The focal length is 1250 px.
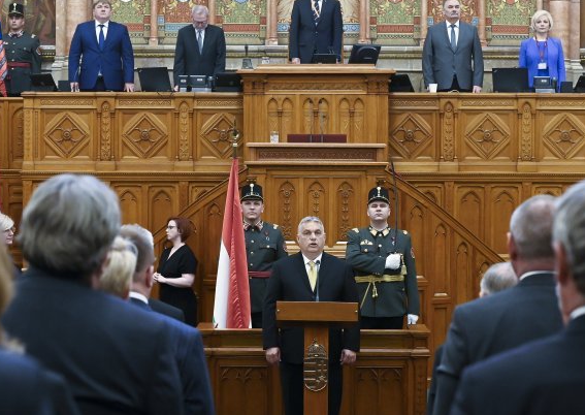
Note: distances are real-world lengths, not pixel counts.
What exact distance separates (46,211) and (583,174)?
9753mm

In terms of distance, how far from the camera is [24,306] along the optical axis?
2.75 meters

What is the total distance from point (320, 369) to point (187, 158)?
5366 millimetres

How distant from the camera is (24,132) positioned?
12437mm

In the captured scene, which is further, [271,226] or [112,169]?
[112,169]

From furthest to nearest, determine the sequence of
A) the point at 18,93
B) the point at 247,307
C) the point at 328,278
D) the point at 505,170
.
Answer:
the point at 18,93
the point at 505,170
the point at 247,307
the point at 328,278

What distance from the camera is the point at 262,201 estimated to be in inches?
405

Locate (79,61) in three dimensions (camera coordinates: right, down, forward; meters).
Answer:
(-2.23, -1.53, 13.29)

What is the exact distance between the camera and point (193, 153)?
1229 cm

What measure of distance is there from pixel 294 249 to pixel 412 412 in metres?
2.86

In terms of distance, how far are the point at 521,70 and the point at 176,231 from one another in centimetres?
411

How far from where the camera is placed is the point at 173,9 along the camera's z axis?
16.3m

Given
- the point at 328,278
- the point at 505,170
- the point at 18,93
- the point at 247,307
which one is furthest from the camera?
the point at 18,93

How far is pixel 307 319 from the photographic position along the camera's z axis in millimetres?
7192

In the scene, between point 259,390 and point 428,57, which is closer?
point 259,390

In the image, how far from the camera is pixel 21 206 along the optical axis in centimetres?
1297

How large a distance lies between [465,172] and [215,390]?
15.2ft

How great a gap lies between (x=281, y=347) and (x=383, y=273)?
1405mm

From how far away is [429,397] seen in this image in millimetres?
4006

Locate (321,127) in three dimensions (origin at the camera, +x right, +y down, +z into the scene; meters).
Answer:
(0.27, -0.74, 11.69)

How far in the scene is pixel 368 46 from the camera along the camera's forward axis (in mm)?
12075

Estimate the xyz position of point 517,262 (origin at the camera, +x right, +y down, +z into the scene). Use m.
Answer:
(0.56, 0.14, 3.11)
